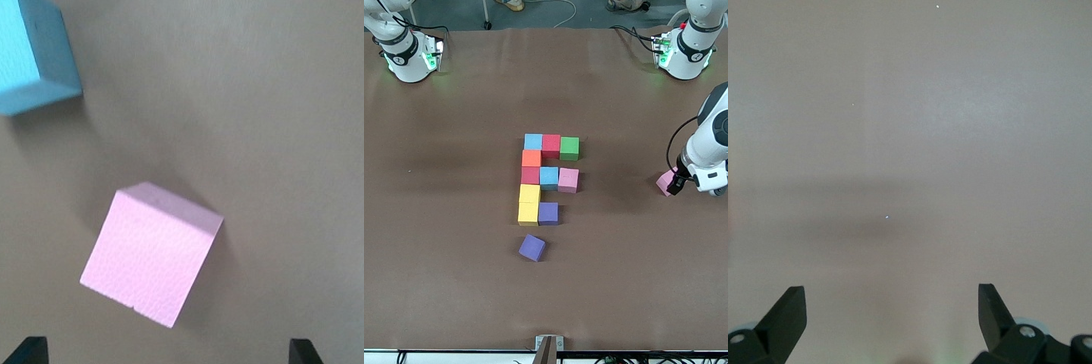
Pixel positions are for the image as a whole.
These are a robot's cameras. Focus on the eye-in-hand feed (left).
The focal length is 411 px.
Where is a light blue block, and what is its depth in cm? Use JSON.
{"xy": [2, 44], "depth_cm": 22.8}
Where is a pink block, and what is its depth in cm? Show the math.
Location: (151, 254)
Edges: (101, 227), (197, 273)
Apparent span = √((197 − 101)² + (273 − 227)²) = 106 px
True span ≈ 6.0 cm
Depth = focal length × true span ÷ apparent span = 411 × 6.0 ÷ 106 = 23.3 cm
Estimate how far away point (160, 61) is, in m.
0.276
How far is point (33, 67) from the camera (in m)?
0.228
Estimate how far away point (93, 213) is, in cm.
29.9
